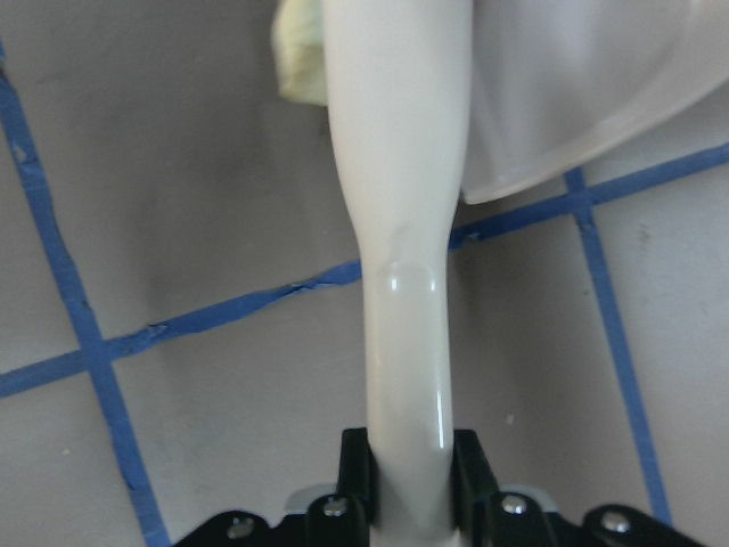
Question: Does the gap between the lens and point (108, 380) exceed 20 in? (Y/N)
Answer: N

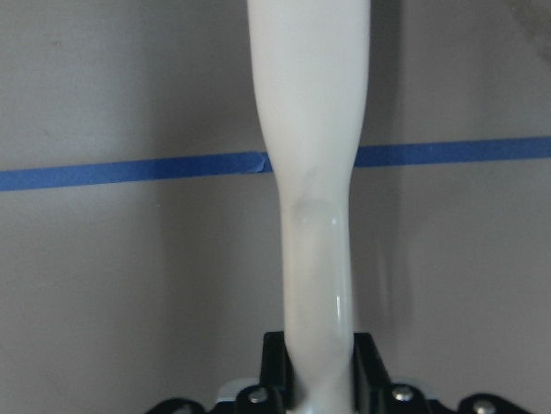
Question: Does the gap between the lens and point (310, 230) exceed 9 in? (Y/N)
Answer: N

